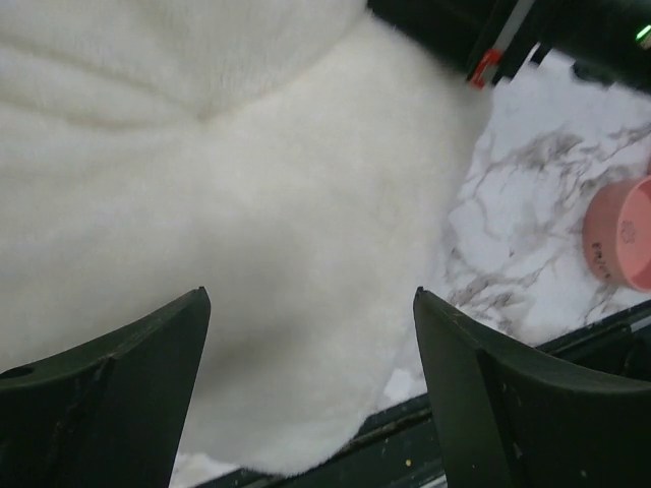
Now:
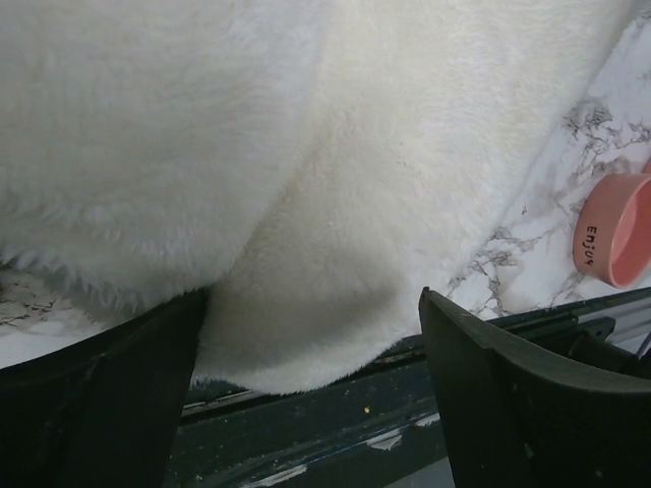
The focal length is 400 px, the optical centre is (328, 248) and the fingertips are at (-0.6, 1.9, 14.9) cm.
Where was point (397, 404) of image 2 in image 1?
[437, 452]
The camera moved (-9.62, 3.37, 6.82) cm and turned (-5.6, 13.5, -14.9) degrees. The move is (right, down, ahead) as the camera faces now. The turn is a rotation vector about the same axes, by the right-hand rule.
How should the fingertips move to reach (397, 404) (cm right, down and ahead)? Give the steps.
In image 1: (437, 452)
Lens distortion: small
Corrected for the turn = (437, 452) rotated by (5.6, -13.5, 14.9) degrees = (291, 409)
Parallax in x = 291 − 397 = -106 px
Pixels from centre = 291 − 328 = -37 px
Depth = (focal length × move right − pixels from centre × move ahead) ÷ parallax = (400 × (-9.62) − (-37) × 6.82) ÷ (-106) = (-3848 − (-252.34)) ÷ (-106) = -3595.66 ÷ (-106) = 33.9 cm
Right of the camera = (x − centre x) × depth ÷ focal length = (397 − 328) × 33.9 ÷ 400 = 5.8 cm
Down from the camera = (y − centre y) × depth ÷ focal length = (404 − 248) × 33.9 ÷ 400 = 13.2 cm
From the fingertips = (right, down, depth) − fingertips = (5.8, 13.2, 33.9) − (-0.6, 1.9, 14.9) = (6.4, 11.3, 19.0) cm
Is that point where the fingertips would close? no
